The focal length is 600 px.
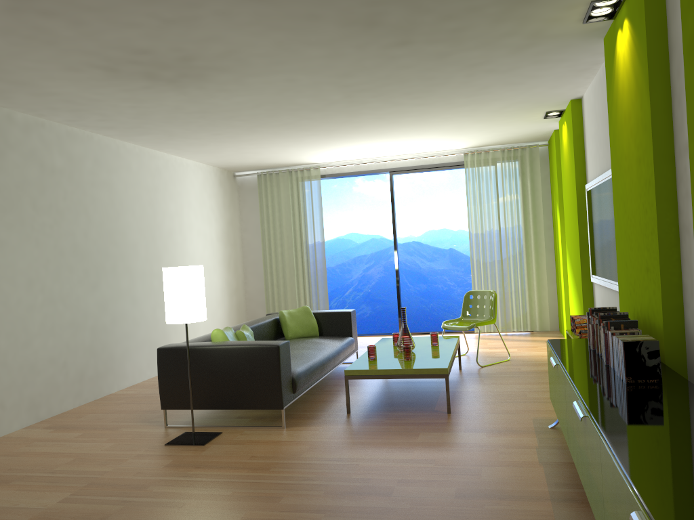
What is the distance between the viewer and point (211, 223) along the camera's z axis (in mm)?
8451

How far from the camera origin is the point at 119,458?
13.1 feet

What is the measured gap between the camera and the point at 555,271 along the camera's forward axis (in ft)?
27.4

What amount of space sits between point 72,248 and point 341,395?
2866 mm

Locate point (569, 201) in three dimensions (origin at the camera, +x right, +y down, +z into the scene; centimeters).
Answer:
(239, -63, 646)

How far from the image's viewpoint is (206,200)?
8359 millimetres

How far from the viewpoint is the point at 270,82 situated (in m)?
4.69

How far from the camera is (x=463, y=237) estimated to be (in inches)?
580

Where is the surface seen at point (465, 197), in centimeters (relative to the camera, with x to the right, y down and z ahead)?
(289, -153, 1469)

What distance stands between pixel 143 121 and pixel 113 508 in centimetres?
372

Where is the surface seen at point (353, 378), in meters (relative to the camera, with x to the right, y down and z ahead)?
(0.05, 0.93, 4.72)

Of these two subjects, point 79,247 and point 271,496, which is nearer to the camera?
point 271,496

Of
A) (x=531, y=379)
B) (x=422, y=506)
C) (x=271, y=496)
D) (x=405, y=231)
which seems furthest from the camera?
(x=405, y=231)

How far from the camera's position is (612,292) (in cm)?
495

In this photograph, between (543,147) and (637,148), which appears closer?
(637,148)

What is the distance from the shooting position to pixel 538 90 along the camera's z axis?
5474 millimetres

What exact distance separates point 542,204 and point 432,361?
4389mm

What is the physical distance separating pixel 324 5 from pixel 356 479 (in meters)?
2.64

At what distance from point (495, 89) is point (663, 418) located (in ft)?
12.4

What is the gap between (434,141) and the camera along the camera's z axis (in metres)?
7.77

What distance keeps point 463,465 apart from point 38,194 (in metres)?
4.20

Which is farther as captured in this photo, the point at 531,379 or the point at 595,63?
the point at 531,379

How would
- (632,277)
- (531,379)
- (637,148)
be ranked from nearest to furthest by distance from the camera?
(637,148) → (632,277) → (531,379)
